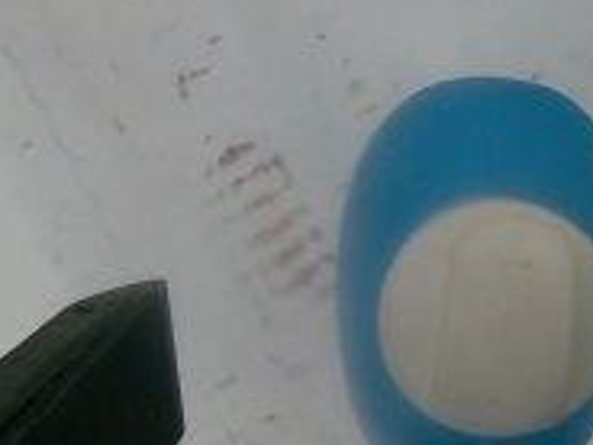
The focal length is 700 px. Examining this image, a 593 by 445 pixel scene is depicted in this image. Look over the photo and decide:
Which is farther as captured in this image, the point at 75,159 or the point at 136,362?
the point at 75,159

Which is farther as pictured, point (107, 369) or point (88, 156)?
point (88, 156)

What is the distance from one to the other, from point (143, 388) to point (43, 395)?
19 millimetres

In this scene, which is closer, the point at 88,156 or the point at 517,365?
the point at 517,365

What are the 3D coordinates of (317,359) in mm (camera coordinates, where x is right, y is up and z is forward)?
(10, -62, 317)

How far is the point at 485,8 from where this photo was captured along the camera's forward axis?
302mm

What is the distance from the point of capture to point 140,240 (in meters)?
0.335

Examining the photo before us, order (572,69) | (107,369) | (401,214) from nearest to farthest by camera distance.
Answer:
(107,369), (401,214), (572,69)

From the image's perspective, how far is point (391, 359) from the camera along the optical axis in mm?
102

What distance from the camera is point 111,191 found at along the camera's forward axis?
1.107 ft

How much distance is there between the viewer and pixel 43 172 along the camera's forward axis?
0.343 m

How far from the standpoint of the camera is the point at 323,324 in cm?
31.8

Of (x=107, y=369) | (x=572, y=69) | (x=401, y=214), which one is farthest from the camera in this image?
(x=572, y=69)

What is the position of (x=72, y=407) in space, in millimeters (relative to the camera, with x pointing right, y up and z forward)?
(-22, -19, 75)

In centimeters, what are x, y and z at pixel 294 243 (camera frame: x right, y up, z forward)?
(0.0, -1.0, 32.2)

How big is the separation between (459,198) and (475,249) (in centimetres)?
1.0

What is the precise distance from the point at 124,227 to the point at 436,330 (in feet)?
0.853

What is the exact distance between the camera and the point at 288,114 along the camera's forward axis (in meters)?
0.321

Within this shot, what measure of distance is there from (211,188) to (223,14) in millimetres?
77

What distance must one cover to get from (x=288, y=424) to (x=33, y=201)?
0.154 m

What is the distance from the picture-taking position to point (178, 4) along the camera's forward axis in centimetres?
32.7

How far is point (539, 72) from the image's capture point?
299mm
